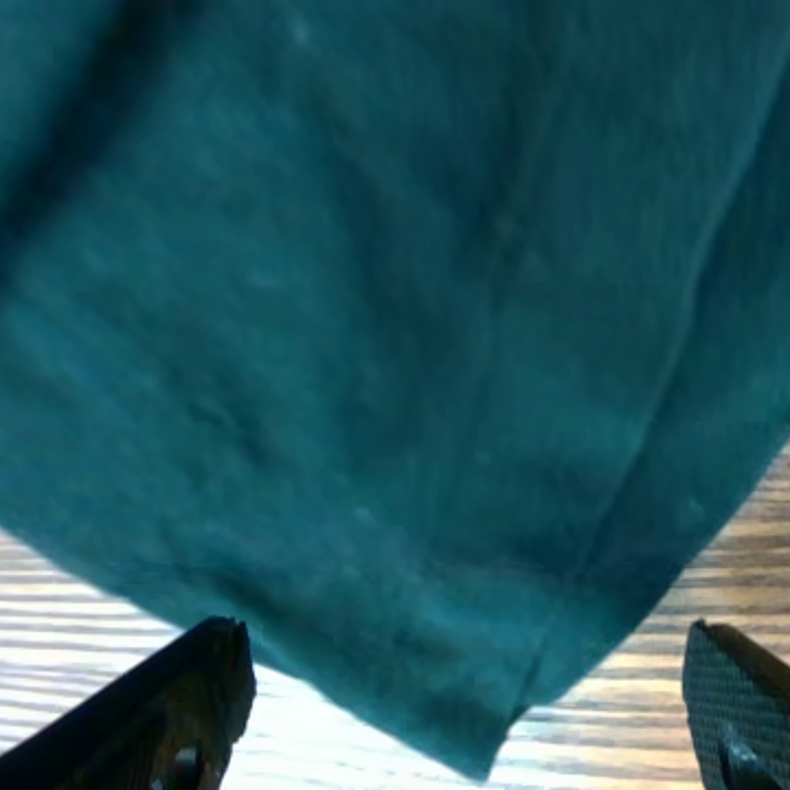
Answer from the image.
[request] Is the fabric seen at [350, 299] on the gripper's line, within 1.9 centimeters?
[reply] no
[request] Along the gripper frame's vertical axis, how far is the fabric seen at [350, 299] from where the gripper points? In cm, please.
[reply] Shift 4.3 centimeters up.
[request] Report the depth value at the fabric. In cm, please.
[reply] The fabric sits 9.4 centimeters from the camera.
